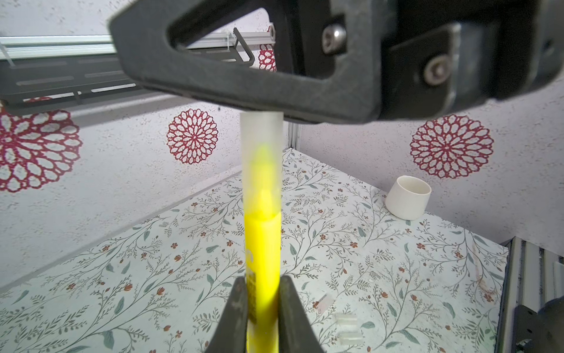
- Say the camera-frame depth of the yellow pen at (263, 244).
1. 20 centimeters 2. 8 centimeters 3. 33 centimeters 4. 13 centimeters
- 2.
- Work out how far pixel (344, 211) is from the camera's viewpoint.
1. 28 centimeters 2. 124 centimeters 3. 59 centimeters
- 3.
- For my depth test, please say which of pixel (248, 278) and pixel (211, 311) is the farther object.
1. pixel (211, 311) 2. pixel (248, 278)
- 1.
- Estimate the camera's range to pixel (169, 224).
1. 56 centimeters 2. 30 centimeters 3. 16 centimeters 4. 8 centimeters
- 1.
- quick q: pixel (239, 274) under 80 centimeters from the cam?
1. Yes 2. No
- 1.
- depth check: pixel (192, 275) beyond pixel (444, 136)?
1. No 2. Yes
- 1.
